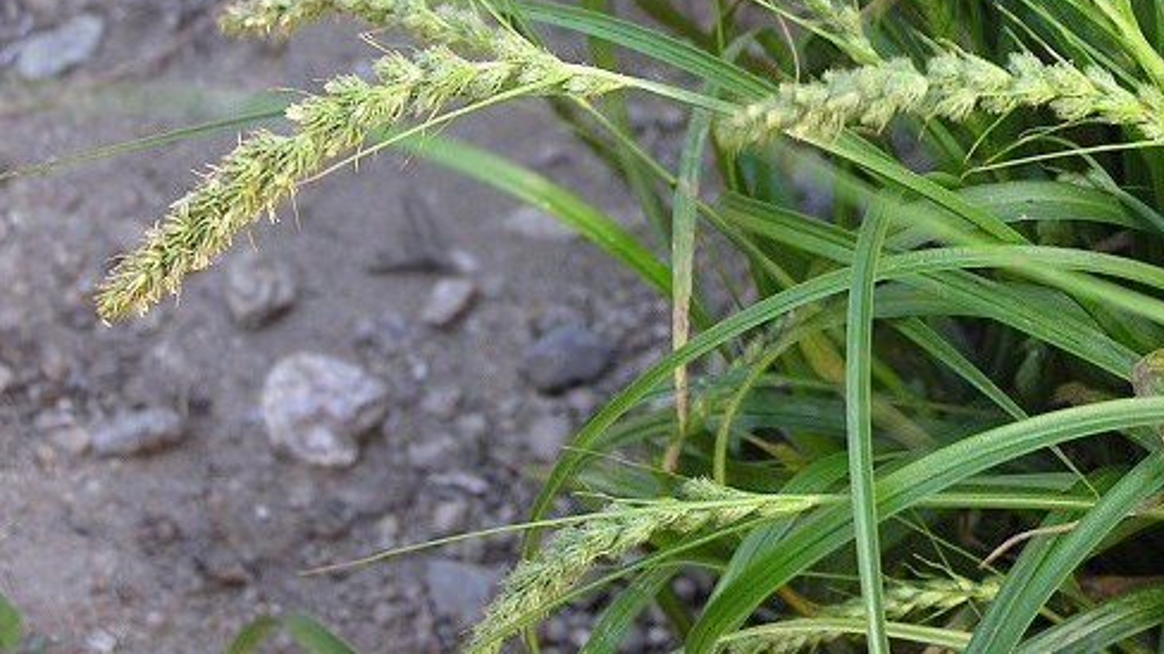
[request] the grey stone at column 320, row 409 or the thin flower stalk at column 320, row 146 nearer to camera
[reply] the thin flower stalk
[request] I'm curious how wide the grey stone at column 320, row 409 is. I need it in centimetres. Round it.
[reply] 3 centimetres
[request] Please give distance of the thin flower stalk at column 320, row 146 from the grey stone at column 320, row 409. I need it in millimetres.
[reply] 295 millimetres
